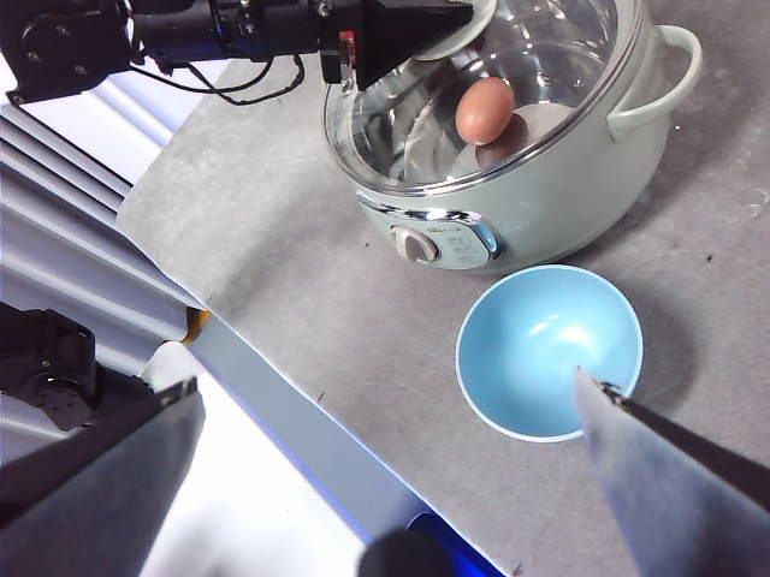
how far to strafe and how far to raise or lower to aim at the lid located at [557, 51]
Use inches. Right by 5in, up by 4in.
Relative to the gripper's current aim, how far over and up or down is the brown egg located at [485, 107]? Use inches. Right by 3in, up by 2in.
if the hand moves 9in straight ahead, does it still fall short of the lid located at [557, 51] Yes.
